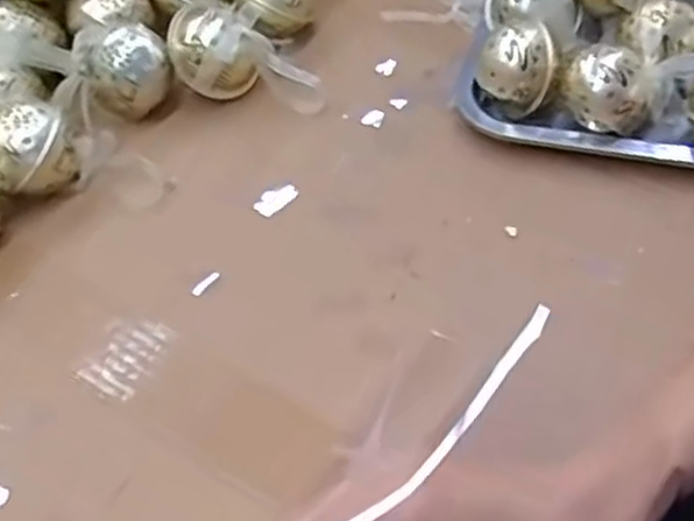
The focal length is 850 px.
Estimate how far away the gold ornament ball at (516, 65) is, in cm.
51.5
